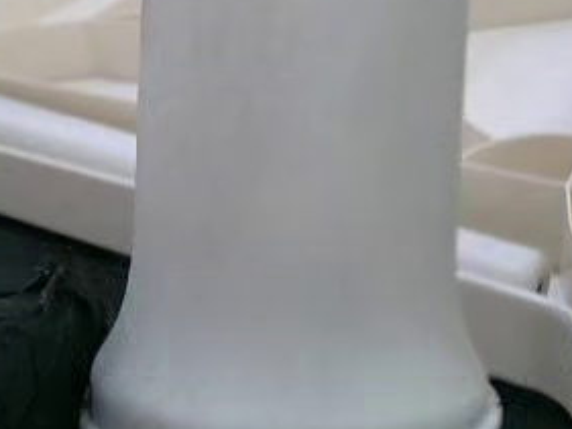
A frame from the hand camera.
I want to know how far the spot at (507,257) is from the spot at (161,391). Measure in metres. A rough figure will do. Leave out the unit.
Answer:
0.15
Which is the more distant of the spot at (161,391) and the spot at (507,257)?
Answer:
spot at (507,257)
For this image, determine the depth of the spot at (342,7). Measure in metres. A rough figure will do. Leave out the unit.
Answer:
0.07
